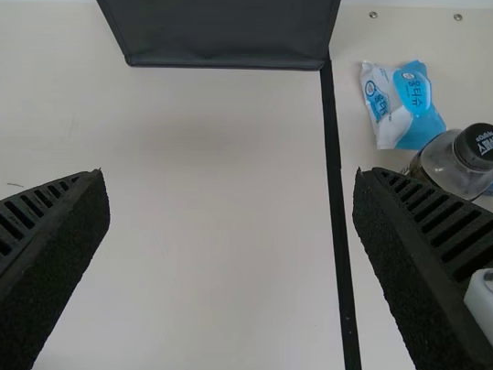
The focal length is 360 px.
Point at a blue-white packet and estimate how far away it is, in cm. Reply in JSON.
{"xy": [405, 117], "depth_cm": 44.0}
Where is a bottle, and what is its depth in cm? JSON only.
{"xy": [460, 161], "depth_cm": 31.8}
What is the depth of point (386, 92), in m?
0.47
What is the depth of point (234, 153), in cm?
48.0
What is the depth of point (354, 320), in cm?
39.7
